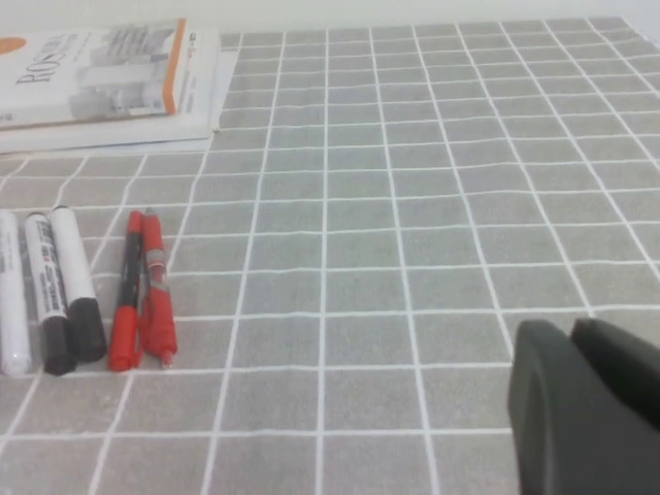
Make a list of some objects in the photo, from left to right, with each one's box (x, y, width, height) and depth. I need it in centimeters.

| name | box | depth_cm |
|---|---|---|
| book | [0, 19, 188, 111] | 53.3 |
| book | [0, 28, 236, 126] | 53.1 |
| white marker | [25, 213, 51, 162] | 34.1 |
| white marker | [50, 206, 57, 156] | 31.7 |
| red pen | [108, 211, 35, 161] | 31.3 |
| red pen | [142, 208, 35, 160] | 32.2 |

